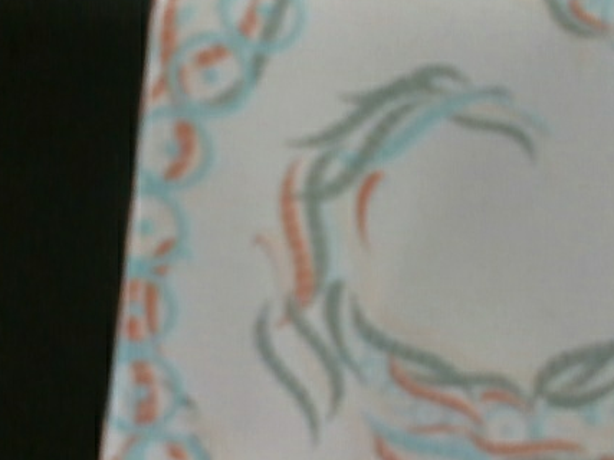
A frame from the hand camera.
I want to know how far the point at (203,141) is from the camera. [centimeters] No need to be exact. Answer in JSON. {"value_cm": 6}
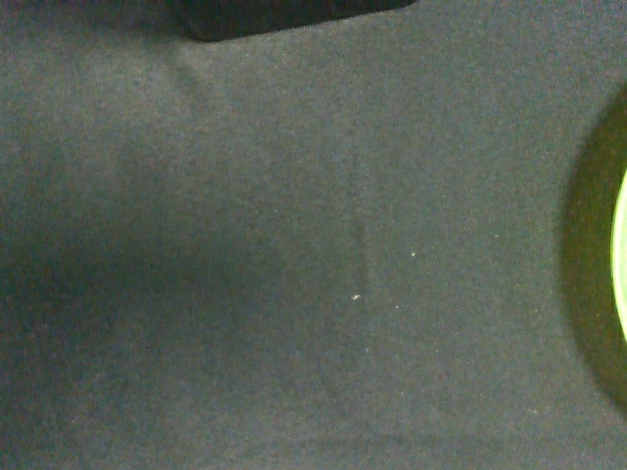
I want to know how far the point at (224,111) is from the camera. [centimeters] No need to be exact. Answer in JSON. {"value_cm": 24}
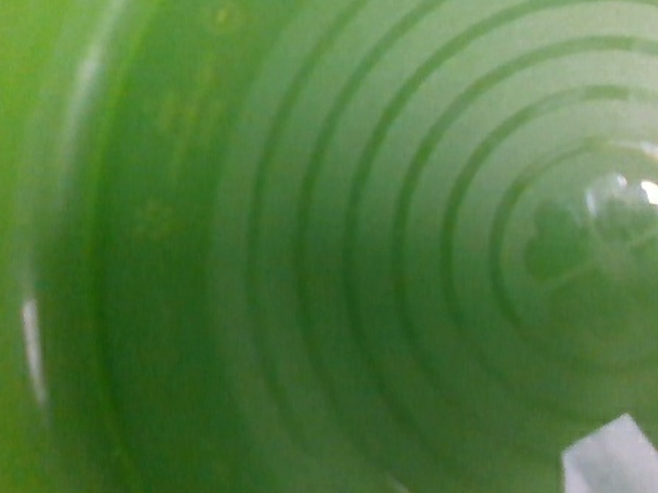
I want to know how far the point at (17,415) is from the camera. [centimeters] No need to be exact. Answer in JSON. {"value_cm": 13}
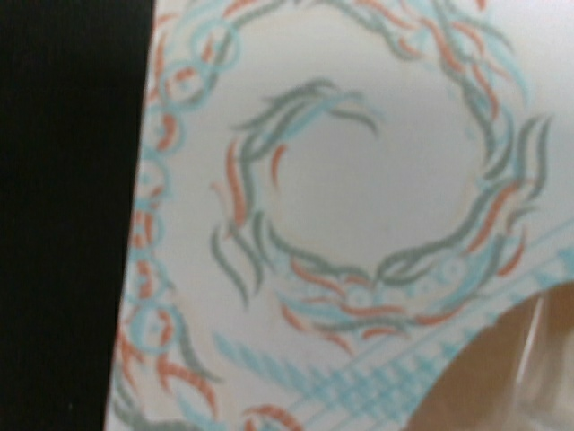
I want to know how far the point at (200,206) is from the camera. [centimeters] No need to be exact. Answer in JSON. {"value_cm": 7}
